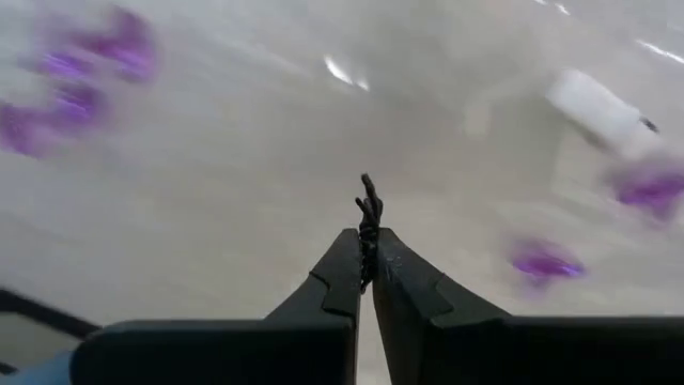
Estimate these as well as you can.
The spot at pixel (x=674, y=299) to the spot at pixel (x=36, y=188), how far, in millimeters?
~267 millimeters.
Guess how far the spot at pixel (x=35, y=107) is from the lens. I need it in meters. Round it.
~0.14 meters.
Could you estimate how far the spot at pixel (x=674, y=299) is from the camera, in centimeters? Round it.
~13 centimeters.
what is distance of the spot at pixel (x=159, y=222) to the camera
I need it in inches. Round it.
~6 inches.
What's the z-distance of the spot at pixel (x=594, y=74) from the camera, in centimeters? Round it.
~11 centimeters.
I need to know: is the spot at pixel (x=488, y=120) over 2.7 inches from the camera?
Yes.
